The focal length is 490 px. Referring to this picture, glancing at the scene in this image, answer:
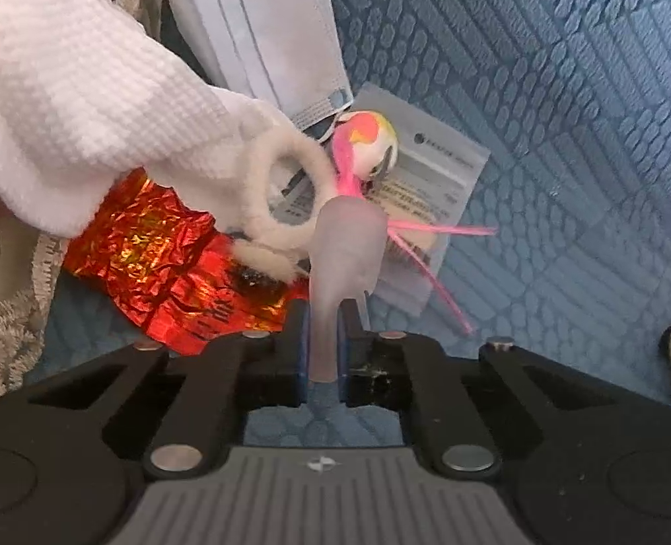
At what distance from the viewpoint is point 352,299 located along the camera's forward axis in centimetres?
14.9

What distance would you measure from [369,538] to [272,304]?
0.497ft

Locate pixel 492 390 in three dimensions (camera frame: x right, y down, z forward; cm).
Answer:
(2.9, 2.3, 8.9)

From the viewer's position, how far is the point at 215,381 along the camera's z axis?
8.3 cm

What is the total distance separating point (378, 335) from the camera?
11.4 cm

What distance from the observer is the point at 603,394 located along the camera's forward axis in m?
0.077

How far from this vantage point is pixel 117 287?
17.5 cm

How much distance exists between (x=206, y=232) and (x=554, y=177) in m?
0.194

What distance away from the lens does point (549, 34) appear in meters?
0.211

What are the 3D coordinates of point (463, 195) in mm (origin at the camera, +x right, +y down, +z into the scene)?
(67, -39, 252)

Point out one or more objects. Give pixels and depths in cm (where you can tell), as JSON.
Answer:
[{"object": "clear packet", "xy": [430, 189]}, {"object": "frosted soft sleeve", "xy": [345, 256], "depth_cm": 15.7}, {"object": "pink-tailed toy", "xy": [363, 140], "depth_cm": 22.2}]

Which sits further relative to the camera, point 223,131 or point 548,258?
point 548,258

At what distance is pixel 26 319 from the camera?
0.527 ft

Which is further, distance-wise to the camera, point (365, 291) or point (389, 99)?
point (389, 99)

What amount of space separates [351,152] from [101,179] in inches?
4.39

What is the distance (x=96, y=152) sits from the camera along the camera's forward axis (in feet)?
0.472

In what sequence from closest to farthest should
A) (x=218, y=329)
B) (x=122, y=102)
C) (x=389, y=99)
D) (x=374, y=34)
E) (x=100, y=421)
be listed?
(x=100, y=421) < (x=122, y=102) < (x=218, y=329) < (x=374, y=34) < (x=389, y=99)

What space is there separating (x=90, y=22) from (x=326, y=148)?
0.138m
